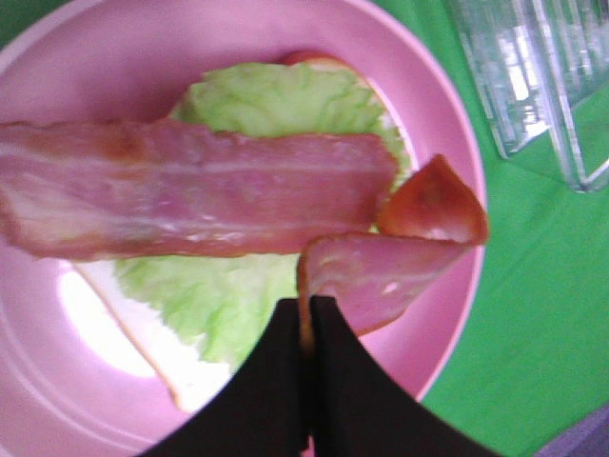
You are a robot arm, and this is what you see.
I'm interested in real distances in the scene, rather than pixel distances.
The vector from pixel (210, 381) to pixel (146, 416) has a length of 0.03 m.
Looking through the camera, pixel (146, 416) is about 0.19 m away.
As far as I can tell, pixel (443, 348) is 0.22 m from the camera.
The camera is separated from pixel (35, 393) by 0.16 m.
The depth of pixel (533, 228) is 0.27 m.
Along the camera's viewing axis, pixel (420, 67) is 0.18 m out.
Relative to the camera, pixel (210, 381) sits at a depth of 0.18 m.
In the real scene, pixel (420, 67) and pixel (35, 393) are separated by 0.18 m, point to point.
